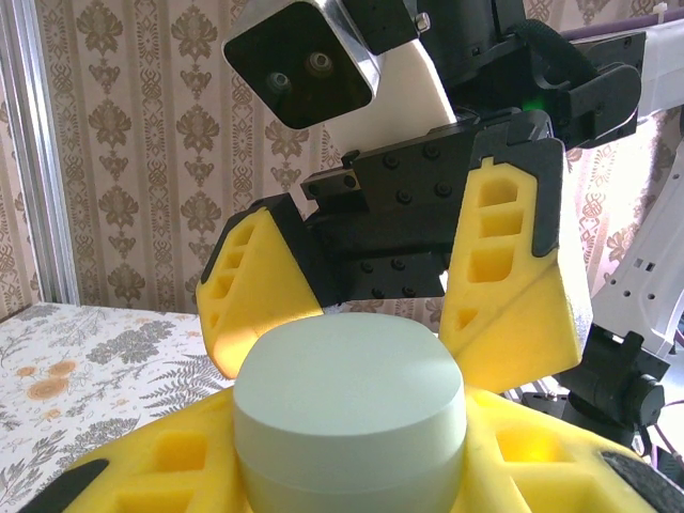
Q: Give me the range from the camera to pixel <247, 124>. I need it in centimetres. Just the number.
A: 64.4
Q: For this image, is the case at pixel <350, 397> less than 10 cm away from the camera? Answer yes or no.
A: yes
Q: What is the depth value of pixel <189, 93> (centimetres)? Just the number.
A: 63.5
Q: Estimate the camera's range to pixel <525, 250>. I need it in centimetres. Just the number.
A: 9.5
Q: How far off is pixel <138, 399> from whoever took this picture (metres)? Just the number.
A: 0.477
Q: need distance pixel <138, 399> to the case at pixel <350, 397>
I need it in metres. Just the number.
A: 0.501
